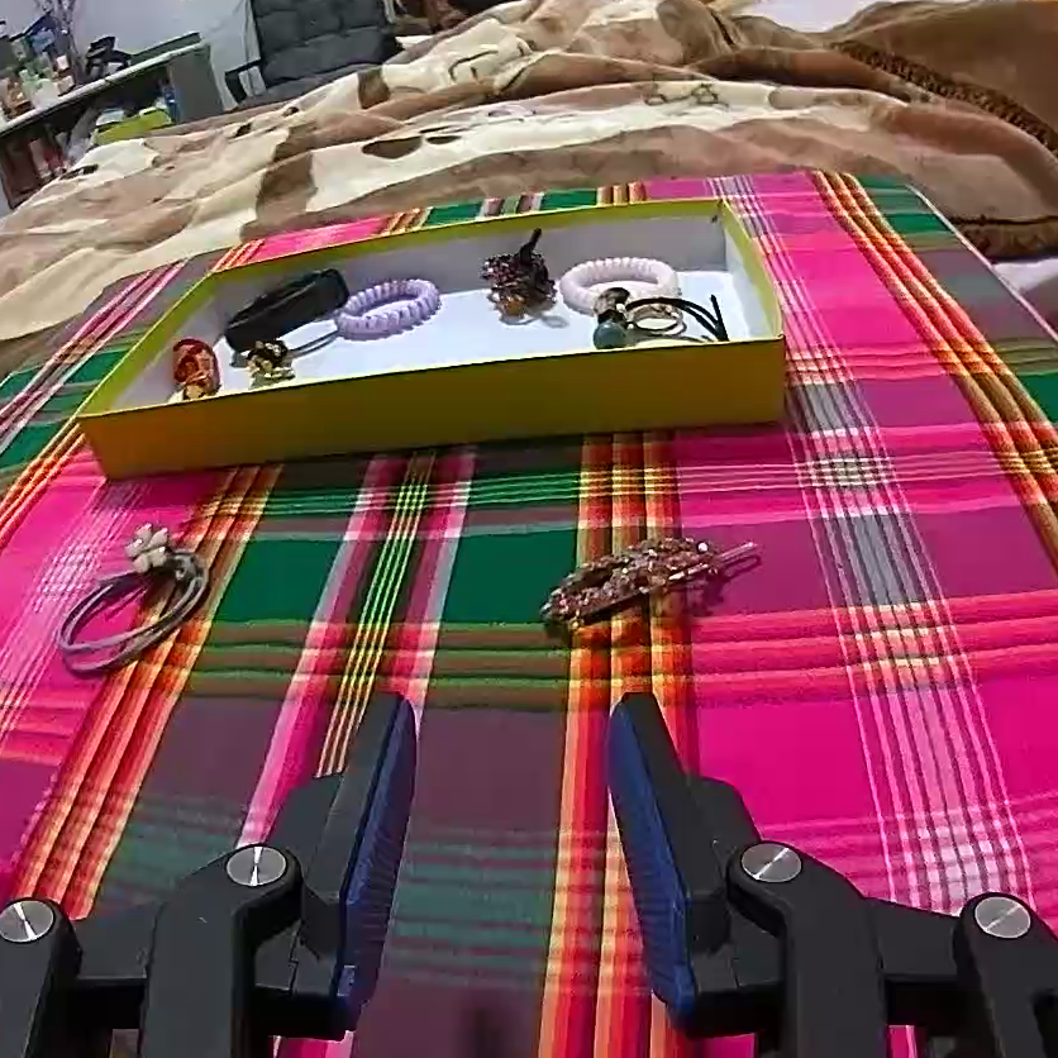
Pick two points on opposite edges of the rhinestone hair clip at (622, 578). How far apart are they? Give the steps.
Real size ≈ 4.9 cm
Opposite edges: (542, 608), (713, 545)
Apparent size = √((713 − 542)² + (608 − 545)²) = 182 px
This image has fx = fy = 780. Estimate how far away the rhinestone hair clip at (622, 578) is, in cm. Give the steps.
Depth = focal length × real size ÷ apparent size = 780 × 4.9 ÷ 182 = 21.0 cm
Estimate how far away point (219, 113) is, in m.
2.224
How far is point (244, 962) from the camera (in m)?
0.063
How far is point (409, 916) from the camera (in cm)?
14.9
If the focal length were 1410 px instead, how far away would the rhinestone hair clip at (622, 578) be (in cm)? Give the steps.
Depth = focal length × real size ÷ apparent size = 1410 × 4.9 ÷ 182 = 38.0 cm
